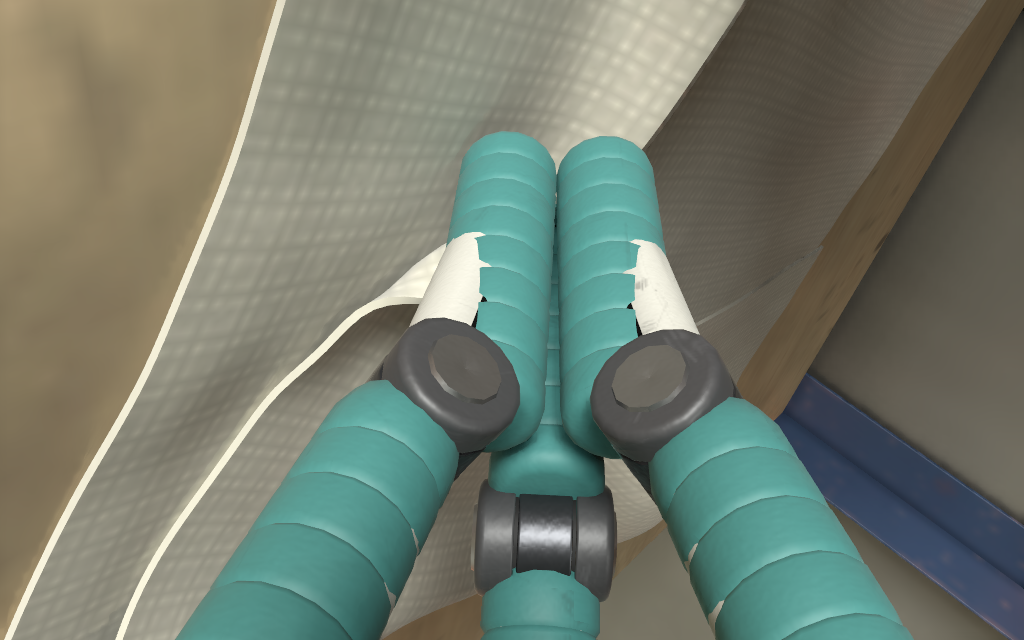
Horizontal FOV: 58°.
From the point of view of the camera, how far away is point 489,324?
0.328ft

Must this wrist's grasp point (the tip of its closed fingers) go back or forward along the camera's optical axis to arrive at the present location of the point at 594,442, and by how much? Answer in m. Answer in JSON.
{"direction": "back", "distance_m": 0.028}

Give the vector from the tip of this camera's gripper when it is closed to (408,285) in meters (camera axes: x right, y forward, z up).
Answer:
(-0.021, 0.001, -0.007)

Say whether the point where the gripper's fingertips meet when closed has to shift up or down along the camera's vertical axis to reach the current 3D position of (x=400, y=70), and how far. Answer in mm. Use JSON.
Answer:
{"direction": "up", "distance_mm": 18}

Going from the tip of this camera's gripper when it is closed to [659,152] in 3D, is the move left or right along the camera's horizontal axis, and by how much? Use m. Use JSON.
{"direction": "right", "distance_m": 0.024}

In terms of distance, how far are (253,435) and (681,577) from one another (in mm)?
637

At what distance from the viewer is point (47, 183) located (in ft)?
0.282

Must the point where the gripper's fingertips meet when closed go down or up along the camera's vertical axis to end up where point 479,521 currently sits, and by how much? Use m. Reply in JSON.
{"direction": "down", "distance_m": 0.035}

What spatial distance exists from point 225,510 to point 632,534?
0.151 m

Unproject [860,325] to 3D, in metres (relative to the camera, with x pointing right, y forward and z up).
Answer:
(0.191, 0.507, -0.003)

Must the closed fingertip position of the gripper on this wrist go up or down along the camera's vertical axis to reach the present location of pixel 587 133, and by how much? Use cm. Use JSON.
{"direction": "up", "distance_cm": 1.8}

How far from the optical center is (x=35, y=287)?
92mm

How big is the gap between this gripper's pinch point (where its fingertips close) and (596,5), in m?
0.035

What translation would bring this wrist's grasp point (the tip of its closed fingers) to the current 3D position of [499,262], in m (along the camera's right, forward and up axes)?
(-0.007, -0.021, -0.005)

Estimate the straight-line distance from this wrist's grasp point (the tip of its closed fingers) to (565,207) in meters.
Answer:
0.008

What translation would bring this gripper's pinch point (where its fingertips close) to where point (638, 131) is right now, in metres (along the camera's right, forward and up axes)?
(0.014, 0.016, 0.018)

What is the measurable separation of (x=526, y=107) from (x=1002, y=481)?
451 millimetres

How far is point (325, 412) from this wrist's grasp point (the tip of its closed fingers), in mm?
47

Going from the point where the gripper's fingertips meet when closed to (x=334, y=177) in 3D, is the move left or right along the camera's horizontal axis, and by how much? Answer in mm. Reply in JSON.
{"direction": "left", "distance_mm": 28}

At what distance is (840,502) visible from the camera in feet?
1.723
